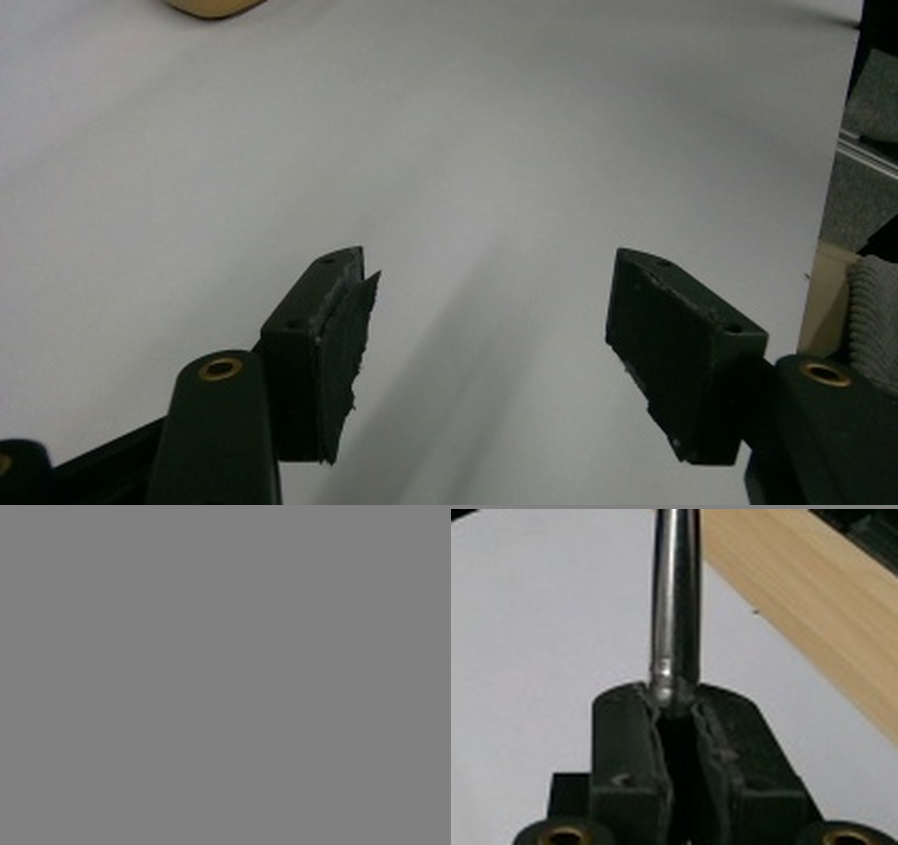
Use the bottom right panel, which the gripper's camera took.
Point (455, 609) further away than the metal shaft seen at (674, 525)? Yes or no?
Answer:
yes
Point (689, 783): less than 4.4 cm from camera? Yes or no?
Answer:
no
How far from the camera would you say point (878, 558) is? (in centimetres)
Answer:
about 141.3 cm
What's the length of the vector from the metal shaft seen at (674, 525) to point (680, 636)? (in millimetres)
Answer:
about 19 mm
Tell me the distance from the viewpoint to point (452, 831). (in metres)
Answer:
about 0.296 m
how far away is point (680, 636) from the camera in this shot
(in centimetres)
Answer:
about 11.1 cm
